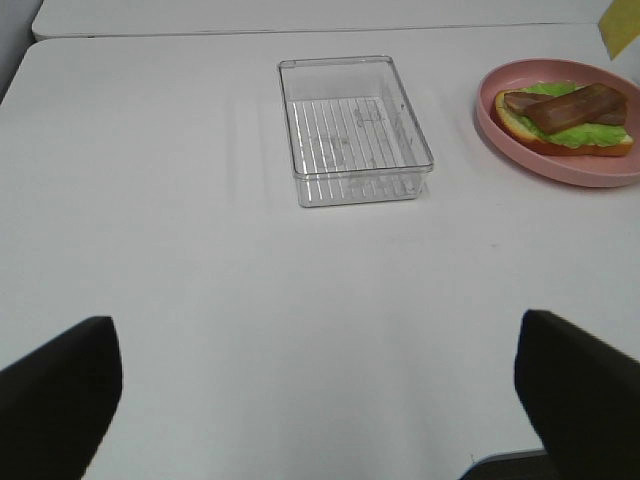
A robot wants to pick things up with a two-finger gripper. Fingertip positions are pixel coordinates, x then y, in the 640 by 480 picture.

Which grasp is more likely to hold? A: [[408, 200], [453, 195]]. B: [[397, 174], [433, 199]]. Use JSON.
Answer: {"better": "B", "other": "slips"}

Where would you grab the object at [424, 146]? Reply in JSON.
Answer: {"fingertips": [[383, 127], [423, 124]]}

